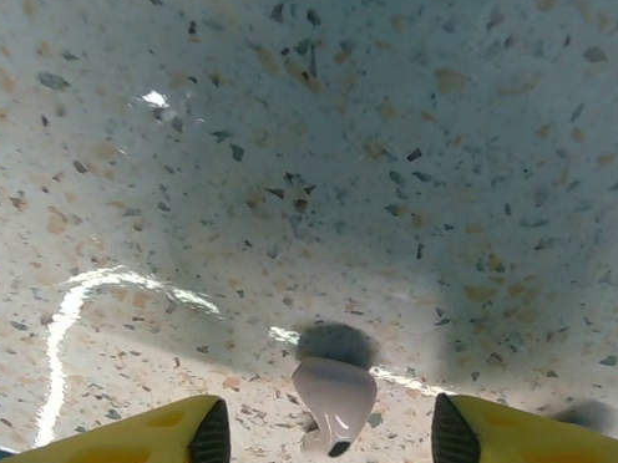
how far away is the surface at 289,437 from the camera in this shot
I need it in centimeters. Roughly 11.4 cm from the viewpoint.
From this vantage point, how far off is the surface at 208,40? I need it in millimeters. Depth: 68 mm.
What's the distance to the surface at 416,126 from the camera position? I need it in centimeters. It's 7.0 cm away.
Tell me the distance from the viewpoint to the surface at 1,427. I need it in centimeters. Maybe 12.7 cm.
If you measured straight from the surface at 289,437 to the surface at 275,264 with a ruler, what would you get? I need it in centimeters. Around 5.0 cm, point to point.
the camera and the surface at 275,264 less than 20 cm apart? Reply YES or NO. YES
